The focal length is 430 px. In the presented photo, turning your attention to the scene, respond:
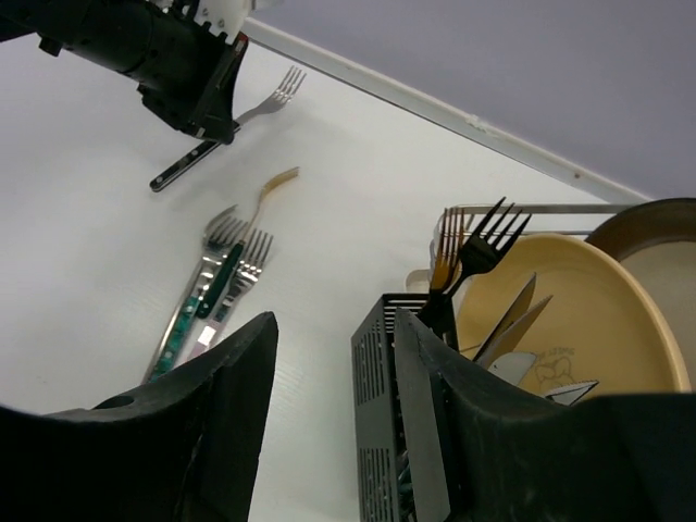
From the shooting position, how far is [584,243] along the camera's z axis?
0.24 metres

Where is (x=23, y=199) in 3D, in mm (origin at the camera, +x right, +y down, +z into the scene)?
(-345, -68, 448)

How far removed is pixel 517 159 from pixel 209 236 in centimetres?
37.8

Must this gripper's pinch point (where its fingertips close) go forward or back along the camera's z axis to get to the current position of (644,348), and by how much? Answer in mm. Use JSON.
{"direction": "forward", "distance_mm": 73}

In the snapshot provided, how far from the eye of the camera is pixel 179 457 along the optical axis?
0.216 ft

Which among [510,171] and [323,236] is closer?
[323,236]

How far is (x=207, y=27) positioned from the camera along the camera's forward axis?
328 millimetres

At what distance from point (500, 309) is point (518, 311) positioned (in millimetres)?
131

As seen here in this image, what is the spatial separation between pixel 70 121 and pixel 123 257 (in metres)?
0.19

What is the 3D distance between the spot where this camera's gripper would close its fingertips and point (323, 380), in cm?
27.0

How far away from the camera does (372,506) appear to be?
296 mm

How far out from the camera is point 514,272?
12.46 inches

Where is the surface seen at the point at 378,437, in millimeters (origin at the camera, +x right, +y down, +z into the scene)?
(19, 113, 278)

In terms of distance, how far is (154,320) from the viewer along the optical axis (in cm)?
41.1

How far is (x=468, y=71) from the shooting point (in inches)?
19.91

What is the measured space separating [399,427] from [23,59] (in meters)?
0.61

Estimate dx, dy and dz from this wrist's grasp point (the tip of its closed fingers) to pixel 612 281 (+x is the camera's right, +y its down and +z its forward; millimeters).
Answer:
(150, -10, 85)

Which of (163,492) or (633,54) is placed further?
(633,54)

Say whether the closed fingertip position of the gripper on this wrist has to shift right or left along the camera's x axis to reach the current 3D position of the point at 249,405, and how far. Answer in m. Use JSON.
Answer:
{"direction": "left", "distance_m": 0.020}

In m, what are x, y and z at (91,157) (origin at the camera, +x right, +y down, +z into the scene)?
(-0.288, -0.119, 0.474)

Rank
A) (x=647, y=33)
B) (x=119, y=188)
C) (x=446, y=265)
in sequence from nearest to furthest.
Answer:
1. (x=446, y=265)
2. (x=647, y=33)
3. (x=119, y=188)

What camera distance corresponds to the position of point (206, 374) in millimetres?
89

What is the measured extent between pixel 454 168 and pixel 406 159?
5.8cm

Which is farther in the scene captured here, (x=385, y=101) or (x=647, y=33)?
(x=385, y=101)

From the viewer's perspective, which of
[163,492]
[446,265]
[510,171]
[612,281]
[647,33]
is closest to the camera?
[163,492]

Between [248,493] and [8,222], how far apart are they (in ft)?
1.56

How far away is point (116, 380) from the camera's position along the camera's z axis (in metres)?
0.39
